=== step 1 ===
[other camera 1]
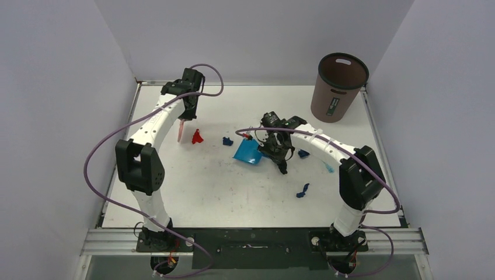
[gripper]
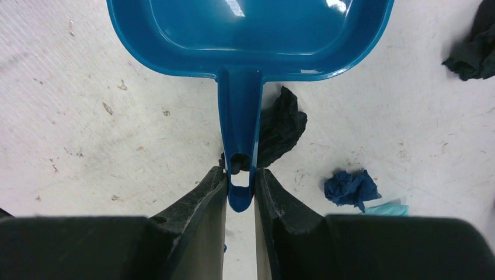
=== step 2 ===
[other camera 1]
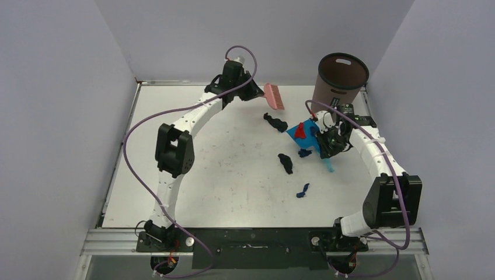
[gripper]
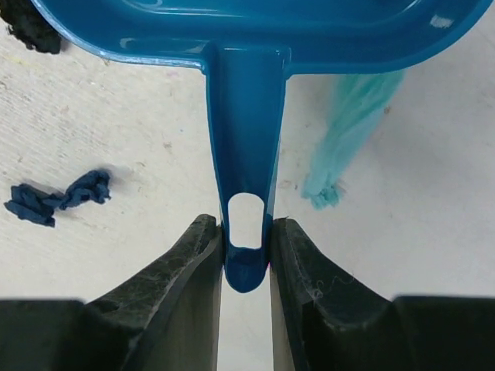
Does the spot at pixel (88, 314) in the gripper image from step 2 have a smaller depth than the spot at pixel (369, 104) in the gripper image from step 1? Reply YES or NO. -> YES
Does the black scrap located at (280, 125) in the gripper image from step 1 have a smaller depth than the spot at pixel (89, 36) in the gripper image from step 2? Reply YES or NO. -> NO
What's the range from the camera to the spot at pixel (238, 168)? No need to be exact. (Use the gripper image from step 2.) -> roughly 0.12 metres
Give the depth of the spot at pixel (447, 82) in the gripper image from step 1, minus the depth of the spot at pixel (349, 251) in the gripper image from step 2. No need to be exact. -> -0.06 metres
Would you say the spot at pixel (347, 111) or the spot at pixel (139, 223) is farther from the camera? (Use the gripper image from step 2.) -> the spot at pixel (139, 223)
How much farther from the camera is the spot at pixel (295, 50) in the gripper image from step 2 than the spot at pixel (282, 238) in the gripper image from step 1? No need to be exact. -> 0.07 metres
